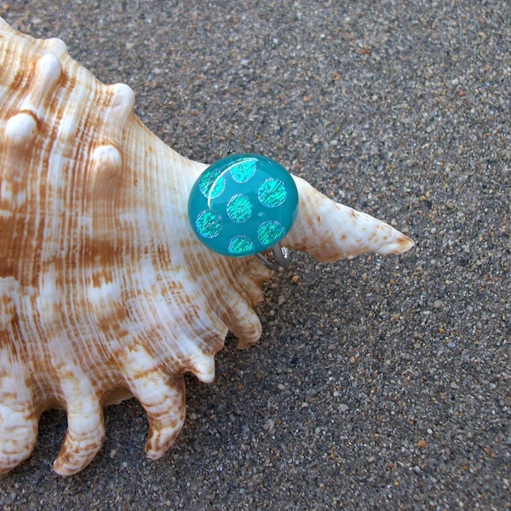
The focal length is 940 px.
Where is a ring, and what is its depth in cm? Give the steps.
Location: (244, 208)
Edge pixels: (203, 172), (289, 255)
Size in pixels = sqrt((289 - 203)**2 + (255 - 172)**2) = 120 px
Real size ~ 2.2 cm
Depth = focal length * real size / size in pixels = 940 * 2.2 / 120 = 17.2 cm
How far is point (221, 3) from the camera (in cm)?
22.6
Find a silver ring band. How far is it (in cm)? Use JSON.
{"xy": [278, 257], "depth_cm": 19.2}
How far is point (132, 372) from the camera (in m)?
0.18
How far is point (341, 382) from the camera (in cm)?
20.3
